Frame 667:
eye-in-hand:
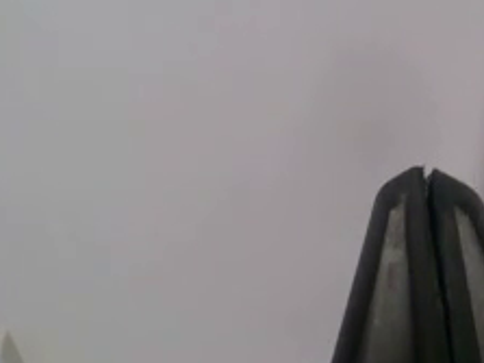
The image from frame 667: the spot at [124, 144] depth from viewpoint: 65.5 cm
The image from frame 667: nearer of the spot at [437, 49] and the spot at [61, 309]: The spot at [437, 49]
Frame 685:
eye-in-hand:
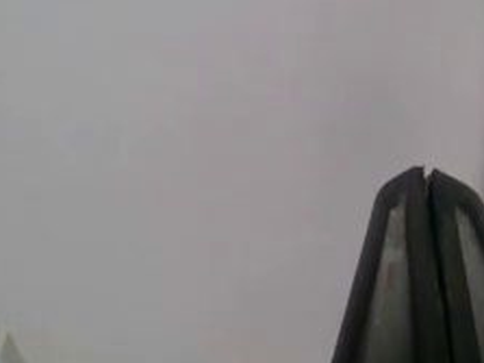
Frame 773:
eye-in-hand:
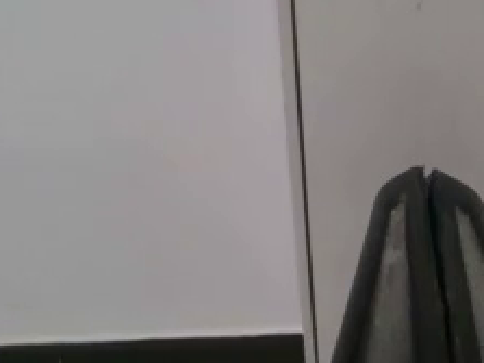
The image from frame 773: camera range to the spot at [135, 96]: 81.4 cm
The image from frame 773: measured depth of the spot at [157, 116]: 82.8 cm
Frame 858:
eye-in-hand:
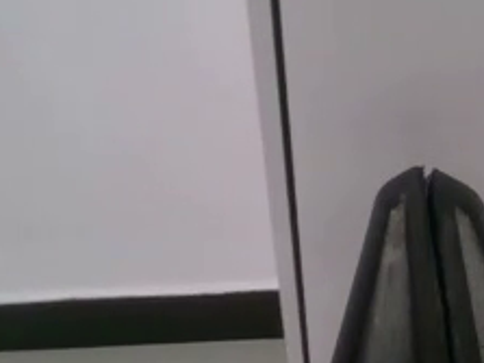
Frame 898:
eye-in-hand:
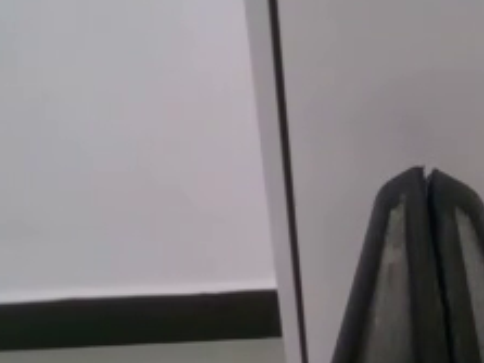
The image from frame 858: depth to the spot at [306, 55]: 25.9 cm
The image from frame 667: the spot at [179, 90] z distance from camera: 61.7 cm
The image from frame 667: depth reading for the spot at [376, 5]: 55.9 cm
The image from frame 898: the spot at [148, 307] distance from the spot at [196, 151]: 19.4 cm
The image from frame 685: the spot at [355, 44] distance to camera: 58.1 cm
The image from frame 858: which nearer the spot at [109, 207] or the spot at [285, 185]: The spot at [285, 185]
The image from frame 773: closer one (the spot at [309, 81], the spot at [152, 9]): The spot at [309, 81]
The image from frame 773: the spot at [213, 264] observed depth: 96.3 cm
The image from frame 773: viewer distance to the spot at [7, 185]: 90.3 cm
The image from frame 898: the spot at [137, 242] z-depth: 69.6 cm
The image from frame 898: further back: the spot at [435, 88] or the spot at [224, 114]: The spot at [224, 114]
